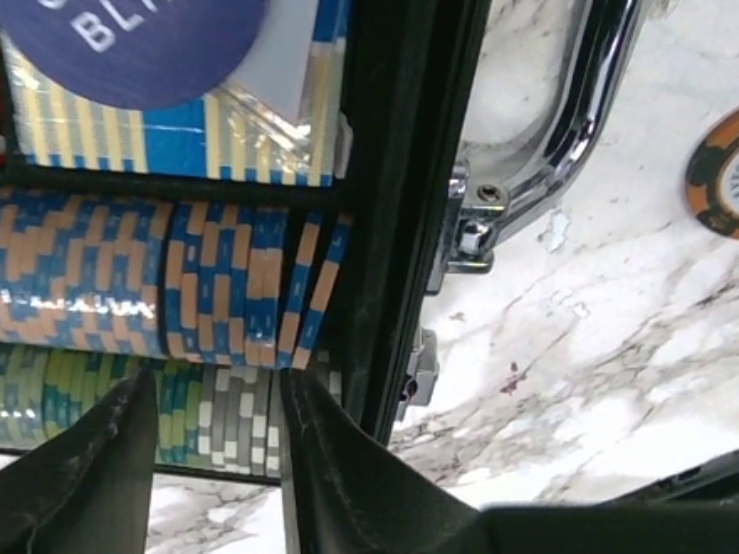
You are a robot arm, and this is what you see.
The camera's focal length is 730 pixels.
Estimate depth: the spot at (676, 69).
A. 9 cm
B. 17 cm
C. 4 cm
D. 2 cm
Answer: B.
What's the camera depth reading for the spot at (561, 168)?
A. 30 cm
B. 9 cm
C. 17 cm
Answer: C.
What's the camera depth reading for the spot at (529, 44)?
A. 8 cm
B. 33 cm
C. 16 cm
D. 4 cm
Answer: C.
